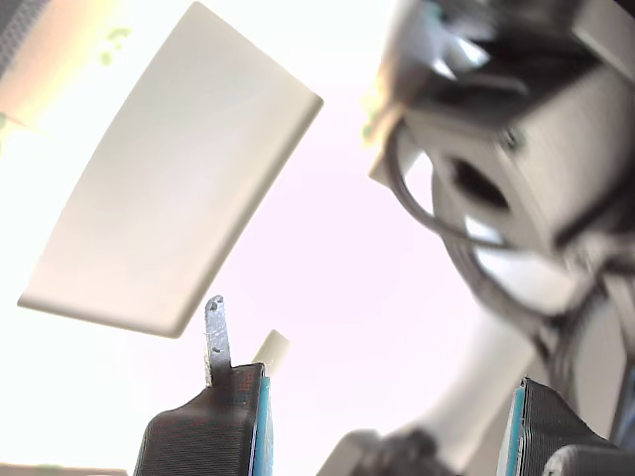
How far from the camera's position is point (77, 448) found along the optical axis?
0.240m

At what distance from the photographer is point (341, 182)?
0.922ft

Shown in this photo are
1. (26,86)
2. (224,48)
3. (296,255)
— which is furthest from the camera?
(296,255)

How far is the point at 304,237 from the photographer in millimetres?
281

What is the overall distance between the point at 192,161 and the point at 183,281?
0.155 ft

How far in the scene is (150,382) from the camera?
254 mm

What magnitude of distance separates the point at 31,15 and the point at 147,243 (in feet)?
0.309

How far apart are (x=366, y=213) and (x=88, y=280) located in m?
0.138

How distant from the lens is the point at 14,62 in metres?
0.151

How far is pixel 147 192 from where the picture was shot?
21.0 centimetres

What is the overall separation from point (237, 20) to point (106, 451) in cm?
17.3

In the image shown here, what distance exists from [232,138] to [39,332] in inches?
3.62

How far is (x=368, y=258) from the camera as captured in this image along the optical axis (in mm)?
325

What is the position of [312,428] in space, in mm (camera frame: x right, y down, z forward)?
(-9, 97, 372)

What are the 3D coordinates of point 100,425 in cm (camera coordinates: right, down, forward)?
(-8.9, 6.7, 24.5)

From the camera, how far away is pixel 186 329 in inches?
10.03

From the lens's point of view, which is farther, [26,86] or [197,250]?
[197,250]

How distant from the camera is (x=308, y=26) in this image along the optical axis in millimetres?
221

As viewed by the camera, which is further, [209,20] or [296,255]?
[296,255]

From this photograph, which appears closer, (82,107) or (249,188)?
(82,107)

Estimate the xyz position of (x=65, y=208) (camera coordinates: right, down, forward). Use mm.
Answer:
(-77, -14, 188)

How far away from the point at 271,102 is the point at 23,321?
0.366 ft

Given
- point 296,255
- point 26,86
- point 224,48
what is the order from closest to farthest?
point 26,86 → point 224,48 → point 296,255
